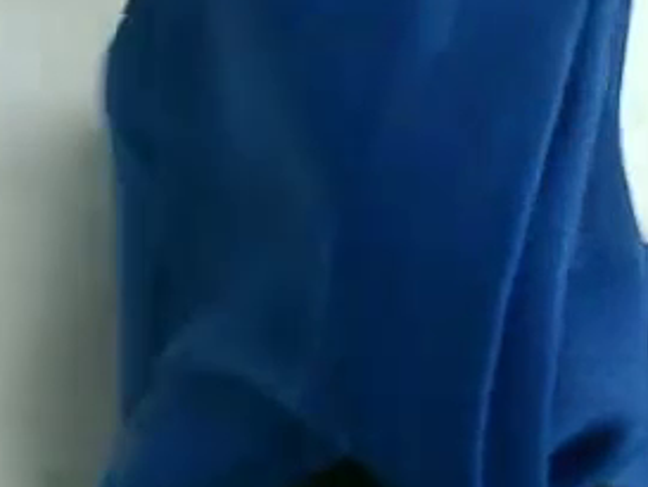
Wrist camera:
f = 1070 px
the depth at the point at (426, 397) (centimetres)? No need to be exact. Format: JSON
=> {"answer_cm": 11}
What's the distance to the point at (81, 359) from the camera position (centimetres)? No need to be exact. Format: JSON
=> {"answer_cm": 24}
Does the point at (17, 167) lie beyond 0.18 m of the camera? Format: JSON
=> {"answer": true}
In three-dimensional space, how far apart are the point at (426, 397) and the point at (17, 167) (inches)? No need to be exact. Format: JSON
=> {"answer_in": 6}
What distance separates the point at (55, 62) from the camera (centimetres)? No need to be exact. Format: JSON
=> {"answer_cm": 25}
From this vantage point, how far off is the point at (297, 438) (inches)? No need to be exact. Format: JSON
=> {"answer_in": 5}
